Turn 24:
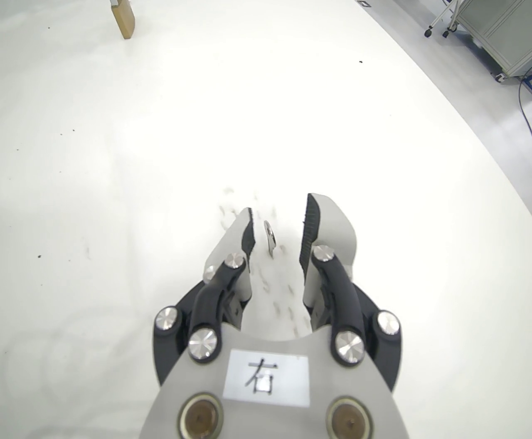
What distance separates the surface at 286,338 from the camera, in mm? 130 millimeters
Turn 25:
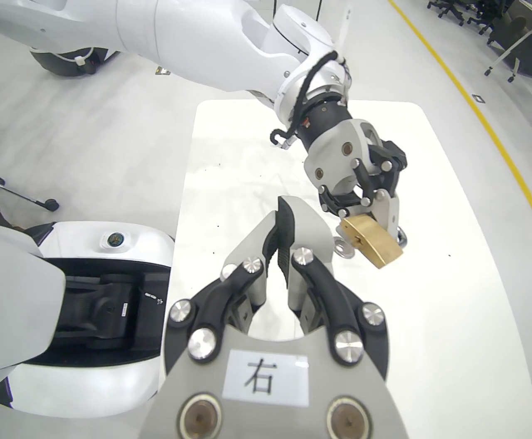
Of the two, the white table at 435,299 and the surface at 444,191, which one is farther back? The surface at 444,191
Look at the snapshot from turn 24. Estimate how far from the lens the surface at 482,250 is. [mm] 172 millimeters
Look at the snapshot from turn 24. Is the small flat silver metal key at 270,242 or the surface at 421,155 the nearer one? The small flat silver metal key at 270,242
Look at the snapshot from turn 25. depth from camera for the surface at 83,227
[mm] 707 millimeters
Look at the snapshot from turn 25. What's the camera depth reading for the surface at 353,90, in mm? 1821 millimeters
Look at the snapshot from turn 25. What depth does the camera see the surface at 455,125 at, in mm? 1670 millimeters
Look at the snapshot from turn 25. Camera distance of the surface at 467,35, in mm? 2738 millimeters
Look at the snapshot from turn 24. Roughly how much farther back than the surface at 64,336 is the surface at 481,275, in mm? 46 millimeters
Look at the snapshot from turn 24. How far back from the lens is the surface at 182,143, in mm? 169 millimeters
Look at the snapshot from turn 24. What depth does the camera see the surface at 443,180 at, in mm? 194 millimeters
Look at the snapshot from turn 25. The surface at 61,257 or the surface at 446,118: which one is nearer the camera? The surface at 61,257
